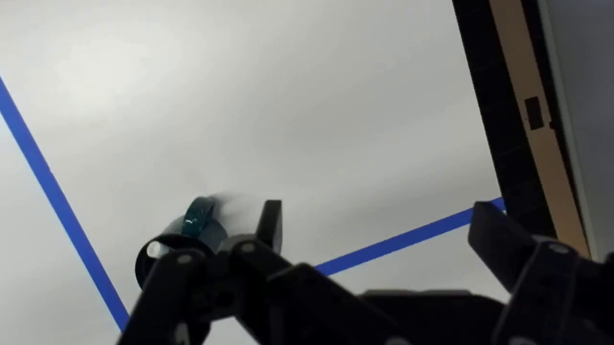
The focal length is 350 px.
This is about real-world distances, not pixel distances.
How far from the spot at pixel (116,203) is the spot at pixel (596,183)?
~147.9 cm
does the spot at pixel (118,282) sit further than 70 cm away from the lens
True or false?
False
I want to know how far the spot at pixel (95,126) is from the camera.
~48.5 cm
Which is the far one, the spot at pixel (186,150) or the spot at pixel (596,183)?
The spot at pixel (596,183)
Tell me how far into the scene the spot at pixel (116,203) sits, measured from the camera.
~51.1 cm
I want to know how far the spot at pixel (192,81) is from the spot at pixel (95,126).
~14.9 cm
